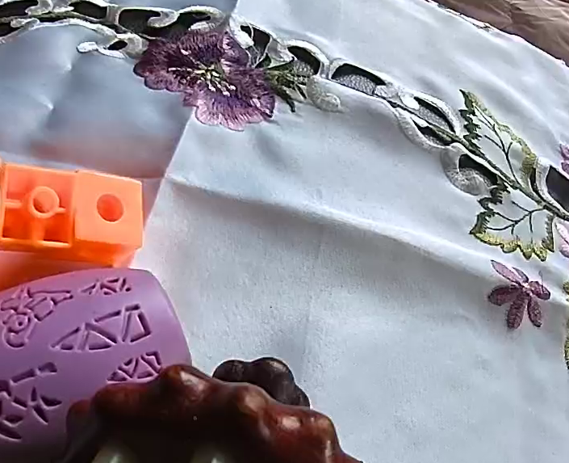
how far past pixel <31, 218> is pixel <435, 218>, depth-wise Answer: 7.2cm
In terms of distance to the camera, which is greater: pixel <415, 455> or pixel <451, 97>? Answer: Pixel <451, 97>
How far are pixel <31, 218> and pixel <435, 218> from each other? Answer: 13.5cm
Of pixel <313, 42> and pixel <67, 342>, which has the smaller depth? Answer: Pixel <67, 342>
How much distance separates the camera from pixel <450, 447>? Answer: 13.1cm
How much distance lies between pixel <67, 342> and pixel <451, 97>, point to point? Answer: 20.5cm
